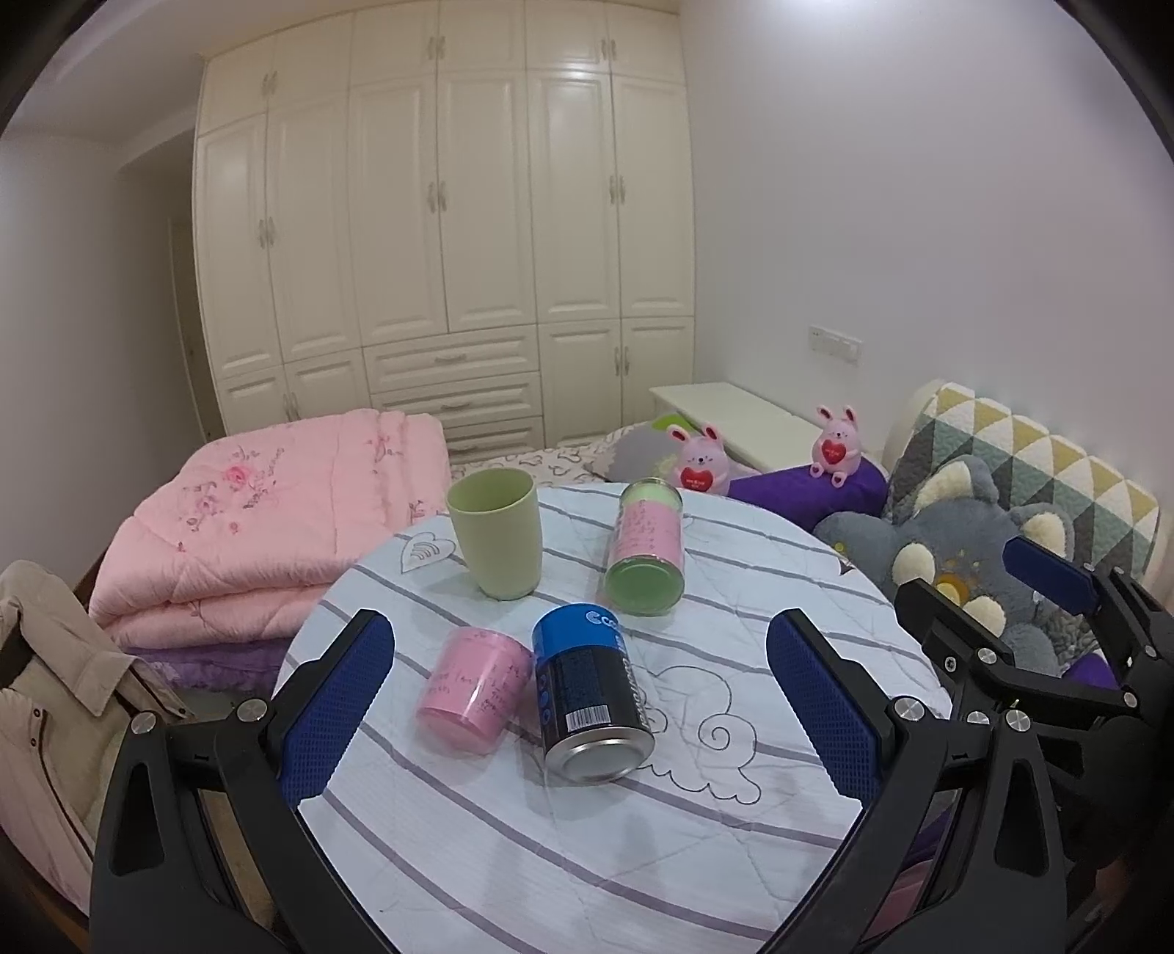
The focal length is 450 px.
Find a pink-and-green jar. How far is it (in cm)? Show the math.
Position in the image: (648, 547)
Edge pixels: (610, 547), (683, 547)
Apparent span = 683 - 610 = 73 px
Physical span ≈ 6.2 cm
Depth = focal length * physical span / apparent span = 450 * 6.2 / 73 = 38.2 cm
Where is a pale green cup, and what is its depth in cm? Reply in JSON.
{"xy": [497, 530], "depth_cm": 35.3}
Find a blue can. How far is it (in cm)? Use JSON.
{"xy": [591, 694], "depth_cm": 23.4}
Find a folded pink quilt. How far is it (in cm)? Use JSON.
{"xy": [272, 514], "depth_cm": 83.0}
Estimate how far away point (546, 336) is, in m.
1.958
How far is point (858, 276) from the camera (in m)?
1.065
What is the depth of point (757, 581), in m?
0.397
